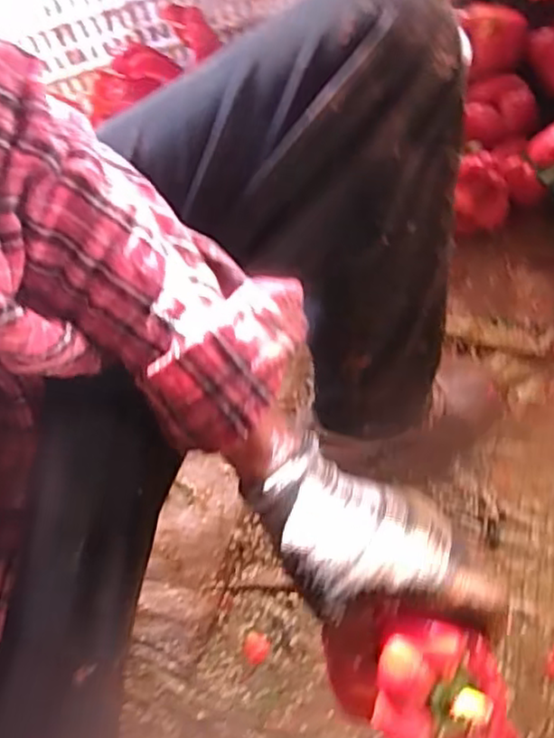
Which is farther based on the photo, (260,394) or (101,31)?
(101,31)

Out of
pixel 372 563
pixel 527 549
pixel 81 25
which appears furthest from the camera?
pixel 81 25

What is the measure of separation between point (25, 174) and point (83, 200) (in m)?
0.03

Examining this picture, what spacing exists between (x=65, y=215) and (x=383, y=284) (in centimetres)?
27.4

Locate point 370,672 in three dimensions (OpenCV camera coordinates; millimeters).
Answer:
(55, 182, 403)

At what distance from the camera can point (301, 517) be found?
0.35 metres

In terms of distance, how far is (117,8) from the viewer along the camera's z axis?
833mm

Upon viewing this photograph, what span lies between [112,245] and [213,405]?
9.5cm

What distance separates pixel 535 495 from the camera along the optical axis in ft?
2.49

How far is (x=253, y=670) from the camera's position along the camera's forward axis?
73.8cm

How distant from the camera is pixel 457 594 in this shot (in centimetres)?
33.7

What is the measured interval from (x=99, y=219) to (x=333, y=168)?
0.14 m

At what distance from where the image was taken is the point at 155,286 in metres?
0.34

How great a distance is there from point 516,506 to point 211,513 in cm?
35.0

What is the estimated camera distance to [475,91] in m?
0.84

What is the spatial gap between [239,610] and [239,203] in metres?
0.53

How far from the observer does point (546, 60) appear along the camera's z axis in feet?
2.65

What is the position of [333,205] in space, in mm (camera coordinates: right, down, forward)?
(34, -100, 402)

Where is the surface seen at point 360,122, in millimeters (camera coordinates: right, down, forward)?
(47, -141, 374)

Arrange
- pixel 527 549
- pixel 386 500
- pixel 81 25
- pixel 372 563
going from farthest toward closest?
pixel 81 25 > pixel 527 549 > pixel 386 500 > pixel 372 563

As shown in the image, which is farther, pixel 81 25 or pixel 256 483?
pixel 81 25

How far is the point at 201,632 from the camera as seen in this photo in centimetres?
75.0
